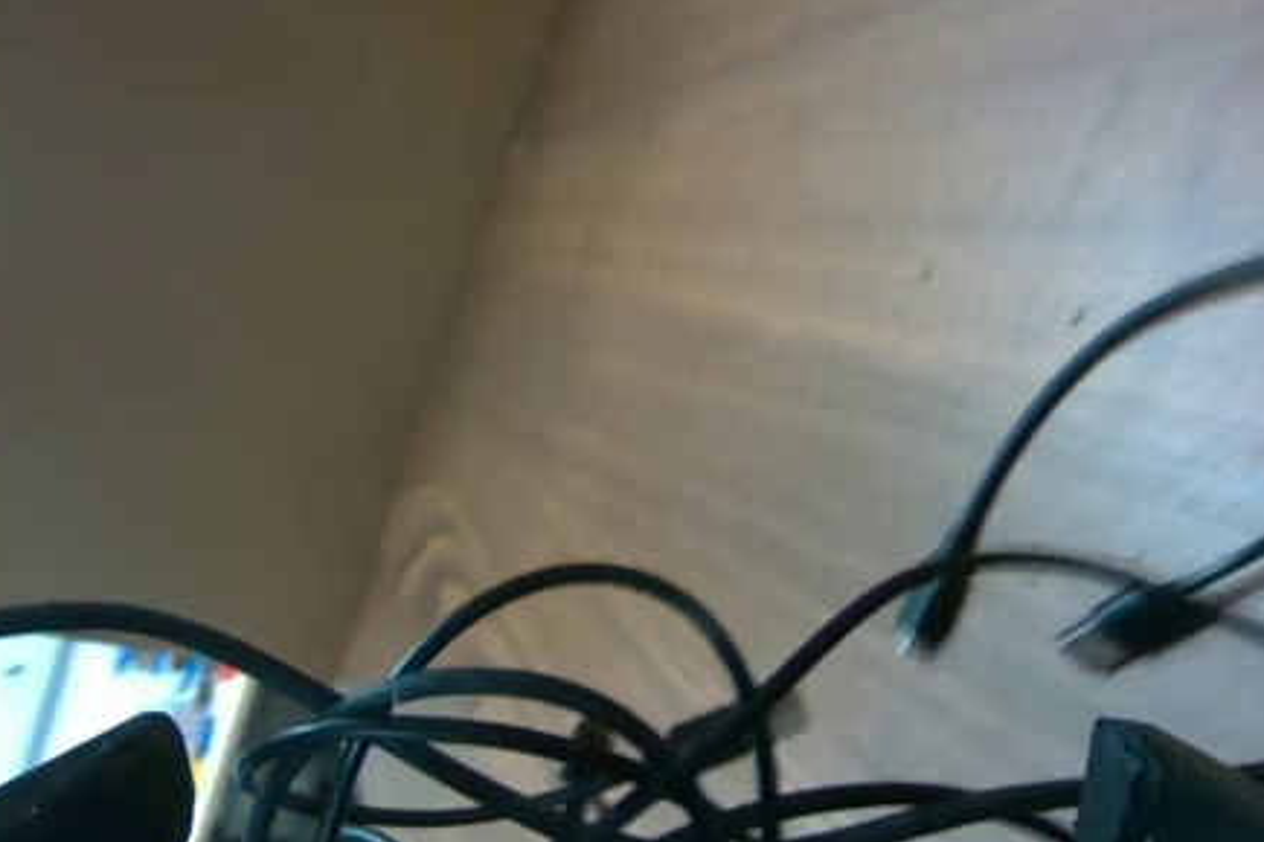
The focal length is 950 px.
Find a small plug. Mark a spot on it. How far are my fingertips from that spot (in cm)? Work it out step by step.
Where the fingertips would meet: pixel (648, 764), depth ≈ 9.5 cm
Small plug: pixel (1146, 619), depth ≈ 22.3 cm
Ahead = object depth - fingertip depth = 22.3 - 9.5 = 12.8 cm
Right of the fingertips ≈ 11.8 cm
Down from the fingertips ≈ 1.3 cm
Distance = √(ahead² + right² + down²) = √(12.8² + 11.8² + 1.3²) = 17.5 cm
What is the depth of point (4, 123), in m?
0.666
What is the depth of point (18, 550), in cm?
72.4
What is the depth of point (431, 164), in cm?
80.0
